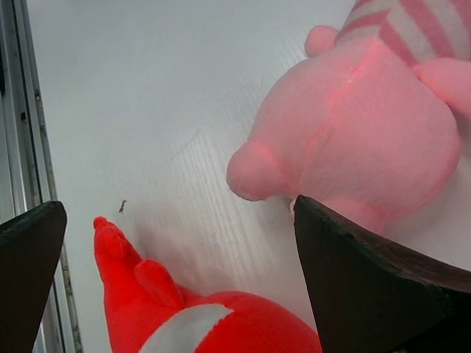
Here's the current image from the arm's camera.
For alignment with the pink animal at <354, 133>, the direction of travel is right.
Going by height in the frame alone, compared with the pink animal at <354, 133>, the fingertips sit lower.
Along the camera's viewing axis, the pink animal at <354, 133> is 20.8 centimetres out.
